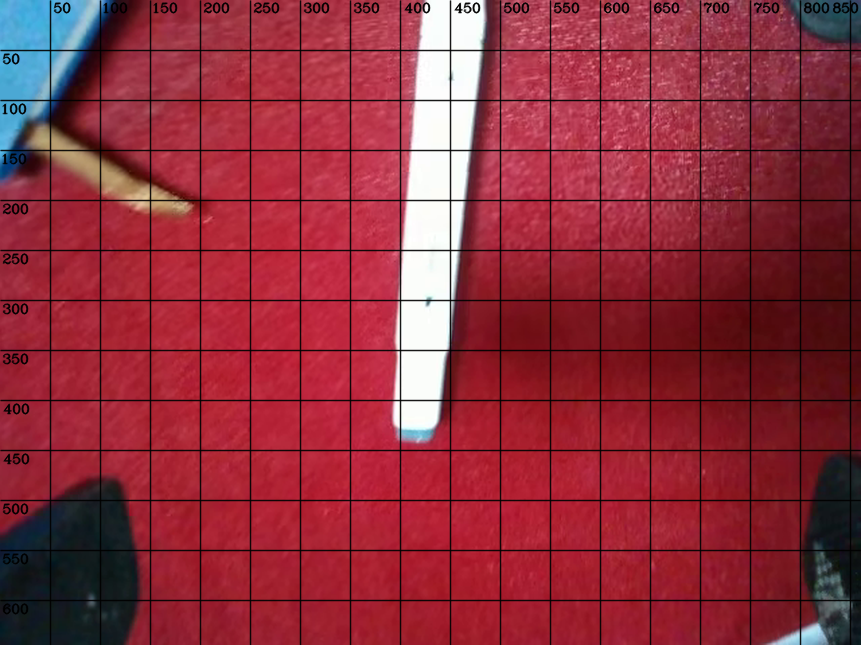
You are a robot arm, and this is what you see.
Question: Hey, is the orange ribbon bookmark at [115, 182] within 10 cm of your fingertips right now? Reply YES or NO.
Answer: NO

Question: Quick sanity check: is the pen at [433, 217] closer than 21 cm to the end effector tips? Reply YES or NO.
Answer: YES

